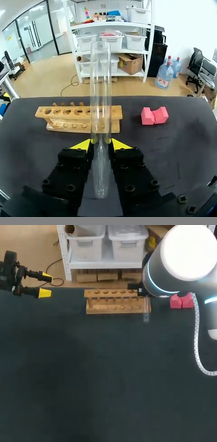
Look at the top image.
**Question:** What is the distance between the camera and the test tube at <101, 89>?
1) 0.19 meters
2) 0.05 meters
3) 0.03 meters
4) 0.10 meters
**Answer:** 4

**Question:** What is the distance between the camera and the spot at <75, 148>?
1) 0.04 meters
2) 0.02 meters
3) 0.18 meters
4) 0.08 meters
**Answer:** 4

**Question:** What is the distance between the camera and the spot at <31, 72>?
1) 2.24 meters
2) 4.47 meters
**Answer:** 1

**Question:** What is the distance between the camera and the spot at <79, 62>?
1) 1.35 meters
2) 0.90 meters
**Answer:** 1

